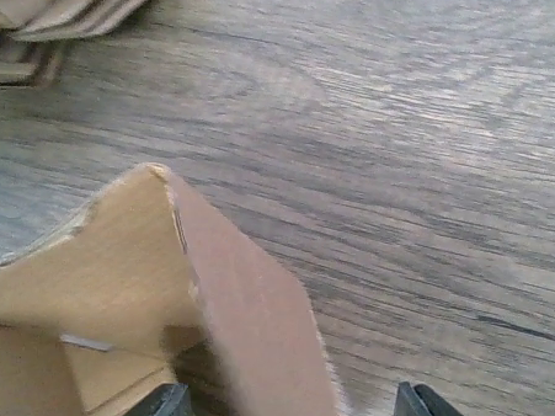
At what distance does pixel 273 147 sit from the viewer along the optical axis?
21.4 centimetres

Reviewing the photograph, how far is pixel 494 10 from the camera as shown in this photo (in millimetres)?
203

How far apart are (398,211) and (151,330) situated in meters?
0.10

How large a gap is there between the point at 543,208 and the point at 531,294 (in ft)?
0.10

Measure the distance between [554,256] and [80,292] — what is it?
0.15 metres

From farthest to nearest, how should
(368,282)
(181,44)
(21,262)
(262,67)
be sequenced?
(181,44)
(262,67)
(368,282)
(21,262)

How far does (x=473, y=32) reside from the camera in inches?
7.99

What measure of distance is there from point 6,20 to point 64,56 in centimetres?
4.0

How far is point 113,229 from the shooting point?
0.11 m

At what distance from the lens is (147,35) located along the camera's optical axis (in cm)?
26.4

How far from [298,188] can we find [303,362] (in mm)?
77

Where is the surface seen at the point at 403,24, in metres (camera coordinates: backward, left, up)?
(-0.215, -0.055, 0.081)

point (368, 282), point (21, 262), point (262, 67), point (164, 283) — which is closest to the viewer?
point (21, 262)

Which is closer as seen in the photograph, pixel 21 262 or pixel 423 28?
pixel 21 262

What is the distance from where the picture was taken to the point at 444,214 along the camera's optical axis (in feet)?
0.59

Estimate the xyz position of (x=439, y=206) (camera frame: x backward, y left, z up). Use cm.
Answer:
(-18.2, -6.2, 0.1)

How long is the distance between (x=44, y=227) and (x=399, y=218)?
173mm

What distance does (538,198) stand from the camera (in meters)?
0.17

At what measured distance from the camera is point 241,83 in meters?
0.23

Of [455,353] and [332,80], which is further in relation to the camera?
[332,80]

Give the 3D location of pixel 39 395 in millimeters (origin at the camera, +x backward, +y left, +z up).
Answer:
(-123, 62, -49)

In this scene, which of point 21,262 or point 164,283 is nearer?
point 21,262

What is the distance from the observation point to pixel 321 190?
0.655 feet
